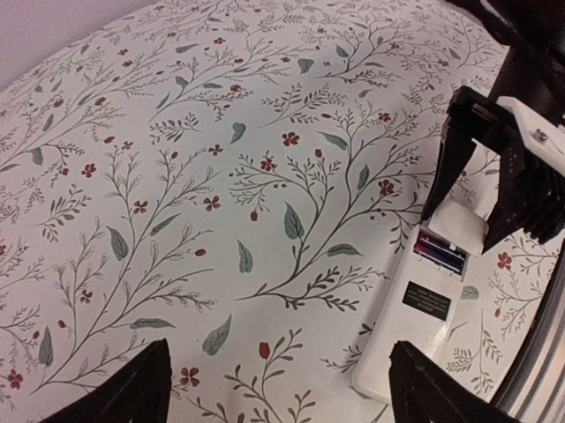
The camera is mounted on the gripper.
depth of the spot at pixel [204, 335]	19 cm.
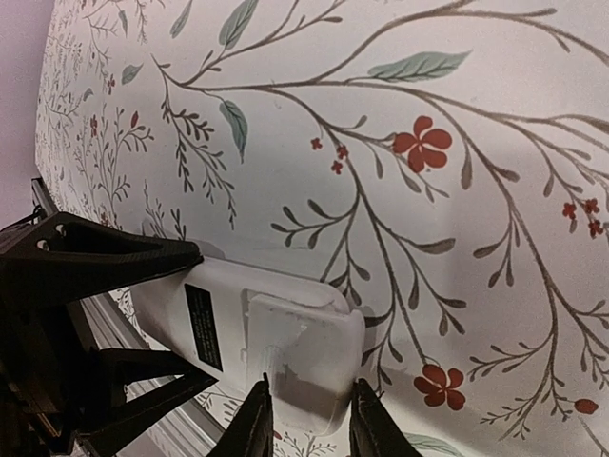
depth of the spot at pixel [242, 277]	11 cm.
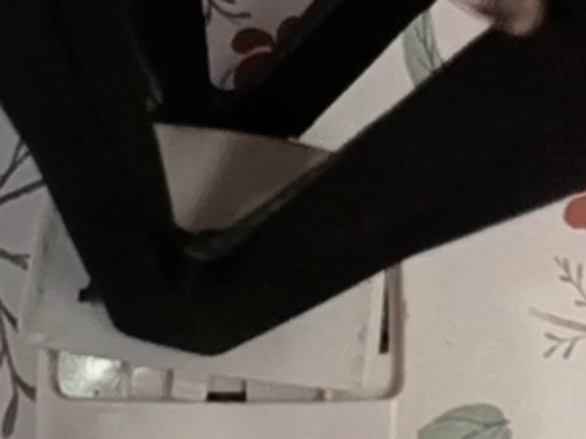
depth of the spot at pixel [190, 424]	8 cm.
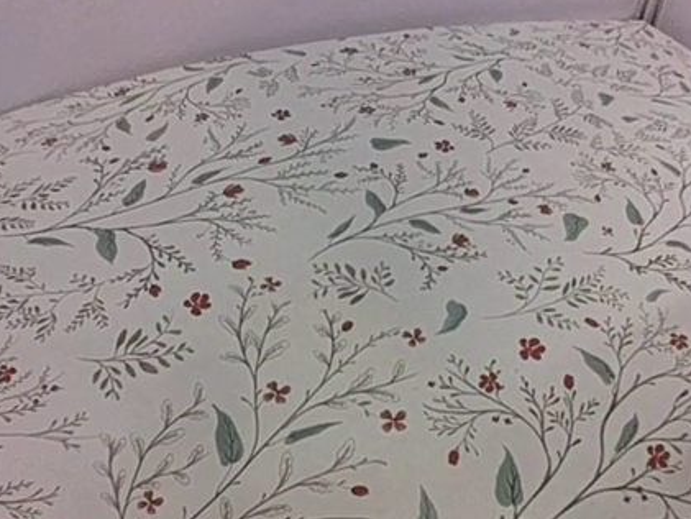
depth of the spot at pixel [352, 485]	25 cm.
